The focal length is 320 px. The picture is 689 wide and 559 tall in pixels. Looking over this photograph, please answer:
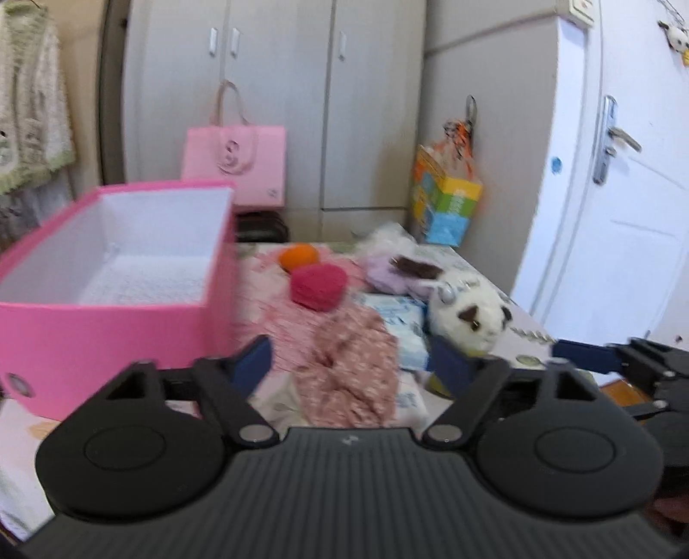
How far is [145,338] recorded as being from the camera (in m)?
0.136

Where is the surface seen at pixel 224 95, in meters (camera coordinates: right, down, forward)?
(-0.393, -0.540, 0.862)

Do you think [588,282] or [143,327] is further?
[588,282]

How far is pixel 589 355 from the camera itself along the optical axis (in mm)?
164

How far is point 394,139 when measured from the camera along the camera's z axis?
3.604ft

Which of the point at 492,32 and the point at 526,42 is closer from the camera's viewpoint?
the point at 526,42

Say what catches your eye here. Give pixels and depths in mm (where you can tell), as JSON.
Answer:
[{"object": "orange ball", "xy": [296, 256], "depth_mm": 387}, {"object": "magenta pom", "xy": [319, 286], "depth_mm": 327}, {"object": "white door", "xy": [625, 240]}, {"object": "open pink box", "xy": [107, 326], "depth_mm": 126}, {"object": "floral pink scrunchie", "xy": [352, 365], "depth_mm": 187}]

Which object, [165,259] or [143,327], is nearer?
[143,327]

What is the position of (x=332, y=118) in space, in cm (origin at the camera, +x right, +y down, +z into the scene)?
(-5.4, -49.8, 100.3)

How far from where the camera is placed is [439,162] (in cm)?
81.0

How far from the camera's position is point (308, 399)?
0.630 feet

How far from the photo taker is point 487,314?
262 millimetres

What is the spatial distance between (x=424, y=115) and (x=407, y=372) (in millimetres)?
1089

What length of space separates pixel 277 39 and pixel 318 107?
0.913 feet

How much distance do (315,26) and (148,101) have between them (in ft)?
1.945

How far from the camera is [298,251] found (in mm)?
390

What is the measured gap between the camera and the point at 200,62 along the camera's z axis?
0.786 m

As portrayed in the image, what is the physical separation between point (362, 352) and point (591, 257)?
788 mm
